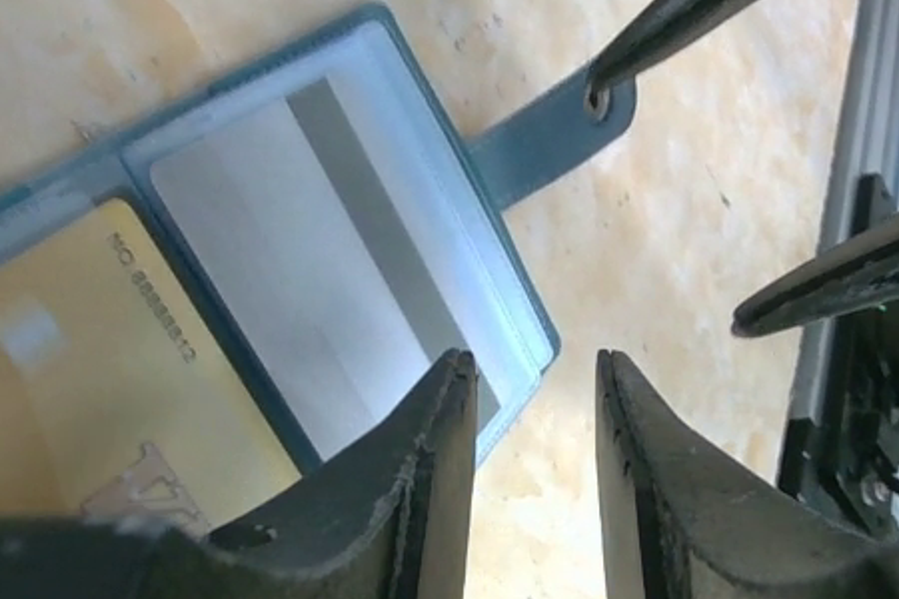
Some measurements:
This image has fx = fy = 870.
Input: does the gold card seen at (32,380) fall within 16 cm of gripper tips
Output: Yes.
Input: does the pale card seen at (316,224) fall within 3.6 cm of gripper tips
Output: No.
